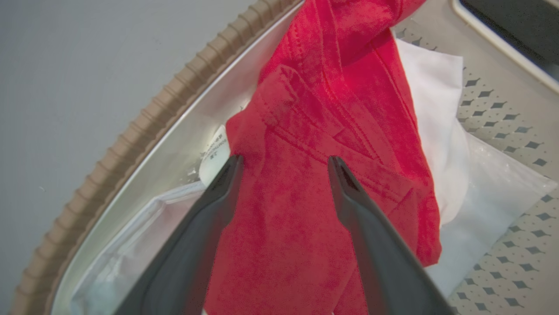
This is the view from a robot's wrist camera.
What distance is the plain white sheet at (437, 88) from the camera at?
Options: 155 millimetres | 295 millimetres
155 millimetres
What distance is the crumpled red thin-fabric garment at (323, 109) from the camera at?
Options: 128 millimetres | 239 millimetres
128 millimetres
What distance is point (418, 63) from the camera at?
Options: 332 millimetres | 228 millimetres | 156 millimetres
156 millimetres
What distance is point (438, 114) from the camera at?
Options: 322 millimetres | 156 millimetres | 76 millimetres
156 millimetres
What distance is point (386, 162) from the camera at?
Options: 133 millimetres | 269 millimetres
133 millimetres
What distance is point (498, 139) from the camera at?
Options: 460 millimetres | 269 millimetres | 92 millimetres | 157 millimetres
157 millimetres
